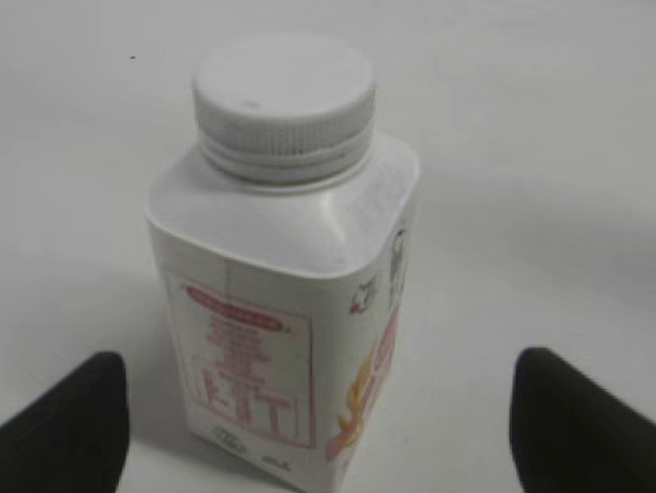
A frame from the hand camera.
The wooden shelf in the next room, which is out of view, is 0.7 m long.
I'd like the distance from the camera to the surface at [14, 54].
The camera sees the surface at [14, 54] at a depth of 401 mm.
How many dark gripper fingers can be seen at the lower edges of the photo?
There are two dark gripper fingers, one on each side.
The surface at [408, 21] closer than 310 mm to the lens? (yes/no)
No.
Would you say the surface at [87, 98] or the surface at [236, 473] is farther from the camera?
For the surface at [87, 98] versus the surface at [236, 473], the deeper object is the surface at [87, 98].
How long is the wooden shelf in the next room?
The wooden shelf in the next room is 0.7 m long.
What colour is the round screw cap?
The screw cap is white.
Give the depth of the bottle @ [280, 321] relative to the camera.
Seen from the camera, the bottle @ [280, 321] lies at a depth of 161 mm.
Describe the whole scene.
A squarish plastic bottle with a printed label and a screw cap stands on a plain, pale surface. The dark, blurry tips of a gripper show at the lower left and lower right.
